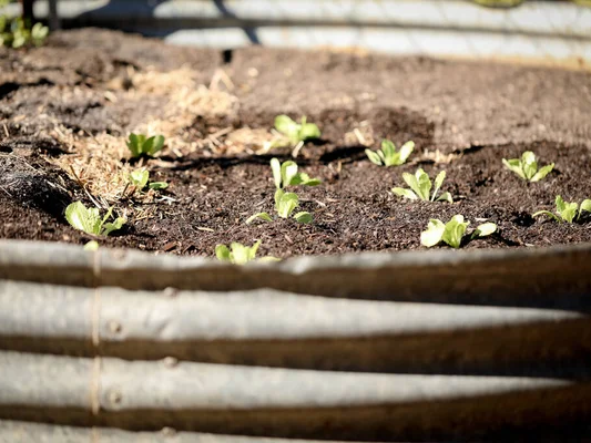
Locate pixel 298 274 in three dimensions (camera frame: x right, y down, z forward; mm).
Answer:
(8, 132, 1729)

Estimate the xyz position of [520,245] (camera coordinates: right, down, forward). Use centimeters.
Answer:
(81, 9, 247)

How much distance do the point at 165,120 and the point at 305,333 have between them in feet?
8.16

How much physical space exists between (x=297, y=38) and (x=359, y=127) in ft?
6.77

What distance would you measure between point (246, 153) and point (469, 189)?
1183 mm

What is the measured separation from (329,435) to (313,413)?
0.08 metres

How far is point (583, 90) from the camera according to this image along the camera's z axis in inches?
183

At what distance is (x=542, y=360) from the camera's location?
6.03ft

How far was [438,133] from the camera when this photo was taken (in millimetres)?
3874

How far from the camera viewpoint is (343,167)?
135 inches

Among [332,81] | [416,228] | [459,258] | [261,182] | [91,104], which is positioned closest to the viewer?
[459,258]

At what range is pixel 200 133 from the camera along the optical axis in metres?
3.81

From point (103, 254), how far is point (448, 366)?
93 centimetres

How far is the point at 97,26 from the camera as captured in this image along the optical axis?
5.87 meters

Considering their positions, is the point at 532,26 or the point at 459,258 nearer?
the point at 459,258

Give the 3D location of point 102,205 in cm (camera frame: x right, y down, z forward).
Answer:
(-76, -6, 273)

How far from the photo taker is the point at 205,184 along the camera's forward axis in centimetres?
315

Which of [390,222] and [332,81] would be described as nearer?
[390,222]

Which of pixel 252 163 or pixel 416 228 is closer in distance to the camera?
pixel 416 228

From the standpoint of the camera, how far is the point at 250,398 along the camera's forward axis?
1.75 meters

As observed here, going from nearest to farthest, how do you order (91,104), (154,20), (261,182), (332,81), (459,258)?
(459,258), (261,182), (91,104), (332,81), (154,20)

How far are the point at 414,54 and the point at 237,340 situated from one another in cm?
431

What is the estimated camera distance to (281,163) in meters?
3.48
